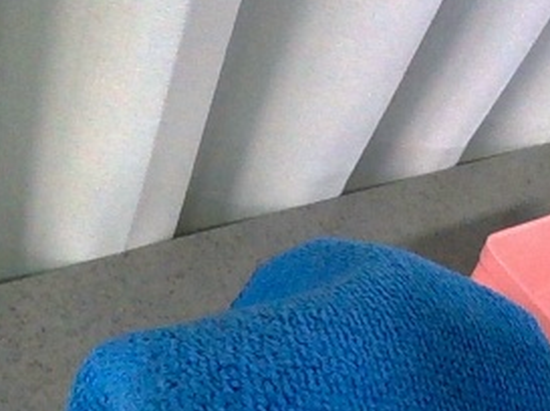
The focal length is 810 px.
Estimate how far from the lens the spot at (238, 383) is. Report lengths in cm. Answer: 10.4
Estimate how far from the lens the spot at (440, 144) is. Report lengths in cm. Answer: 69.9
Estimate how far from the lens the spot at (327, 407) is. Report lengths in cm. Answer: 10.5
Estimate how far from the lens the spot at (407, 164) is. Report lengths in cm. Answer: 71.2
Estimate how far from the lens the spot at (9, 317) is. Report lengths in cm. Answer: 50.7
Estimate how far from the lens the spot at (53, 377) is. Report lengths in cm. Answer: 48.2
